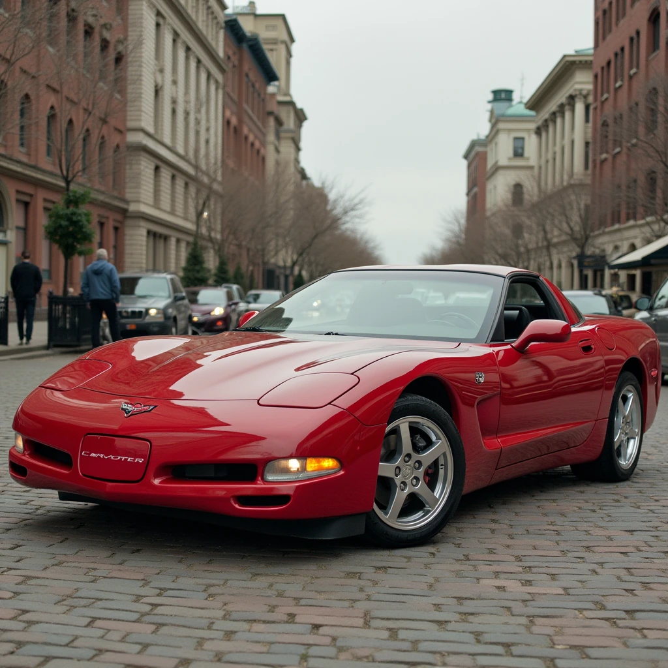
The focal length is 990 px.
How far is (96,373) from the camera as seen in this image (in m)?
4.85

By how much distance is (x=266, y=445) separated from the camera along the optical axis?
13.2 feet

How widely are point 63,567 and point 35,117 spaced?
82.0 ft

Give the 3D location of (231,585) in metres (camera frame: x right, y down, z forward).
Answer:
(-0.40, 0.98, 3.86)

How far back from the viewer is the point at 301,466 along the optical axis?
405 centimetres

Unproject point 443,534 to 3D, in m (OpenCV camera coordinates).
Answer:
(0.54, 0.99, 4.86)

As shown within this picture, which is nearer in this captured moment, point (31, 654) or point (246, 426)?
point (31, 654)

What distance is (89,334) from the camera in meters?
20.4

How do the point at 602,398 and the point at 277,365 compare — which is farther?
the point at 602,398

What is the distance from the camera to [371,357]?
4594 mm

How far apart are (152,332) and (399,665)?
61.2 feet

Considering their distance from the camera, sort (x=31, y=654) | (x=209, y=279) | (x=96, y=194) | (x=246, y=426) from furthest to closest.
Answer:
(x=209, y=279)
(x=96, y=194)
(x=246, y=426)
(x=31, y=654)

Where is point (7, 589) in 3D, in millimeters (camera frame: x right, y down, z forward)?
(-1248, 976, 3770)

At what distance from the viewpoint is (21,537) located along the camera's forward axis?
461cm

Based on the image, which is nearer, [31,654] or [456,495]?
[31,654]

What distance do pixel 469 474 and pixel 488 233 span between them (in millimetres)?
65160

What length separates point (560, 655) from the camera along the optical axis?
3.18 m

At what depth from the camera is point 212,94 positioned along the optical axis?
6644cm

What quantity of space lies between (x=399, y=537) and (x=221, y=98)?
221 ft

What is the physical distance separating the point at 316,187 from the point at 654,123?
35.8m

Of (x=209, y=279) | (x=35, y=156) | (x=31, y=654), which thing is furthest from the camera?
(x=209, y=279)

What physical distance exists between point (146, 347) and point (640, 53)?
49.3 metres

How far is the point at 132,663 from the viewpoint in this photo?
9.89 feet
